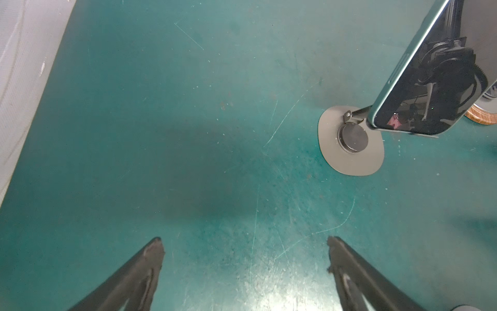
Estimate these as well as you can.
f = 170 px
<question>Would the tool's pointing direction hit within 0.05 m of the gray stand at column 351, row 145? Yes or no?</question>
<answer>No</answer>
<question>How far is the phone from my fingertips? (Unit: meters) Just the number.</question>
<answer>0.174</answer>
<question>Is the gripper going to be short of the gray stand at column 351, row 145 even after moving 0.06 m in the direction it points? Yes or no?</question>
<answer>Yes</answer>
